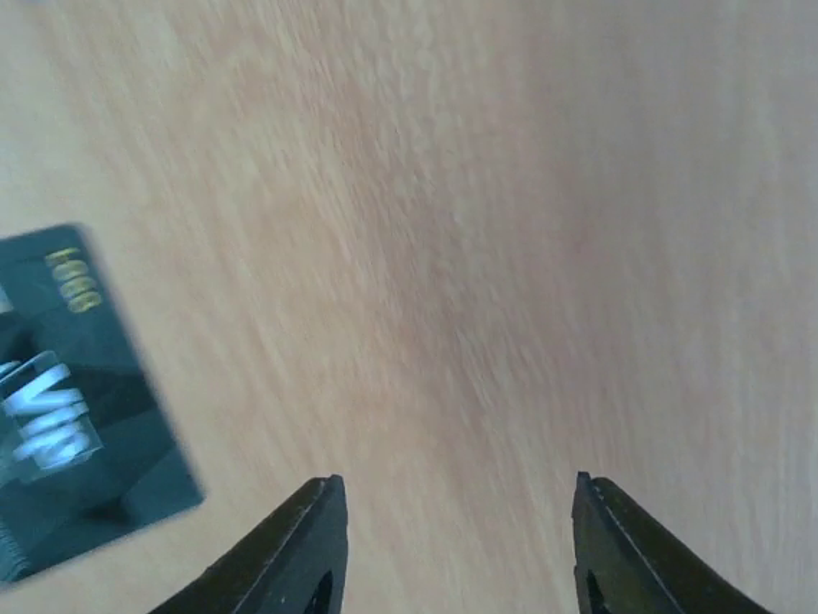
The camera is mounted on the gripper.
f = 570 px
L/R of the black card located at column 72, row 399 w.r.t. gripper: left
